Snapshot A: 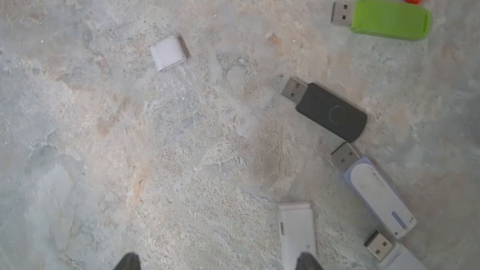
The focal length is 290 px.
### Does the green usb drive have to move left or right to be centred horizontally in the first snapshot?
left

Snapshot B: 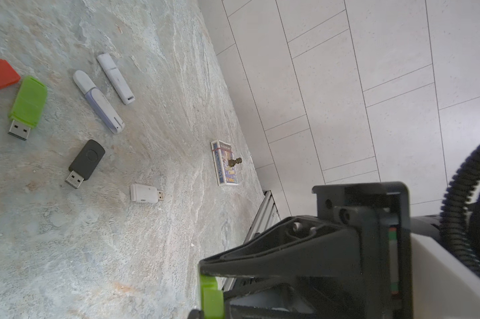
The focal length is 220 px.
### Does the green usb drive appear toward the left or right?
left

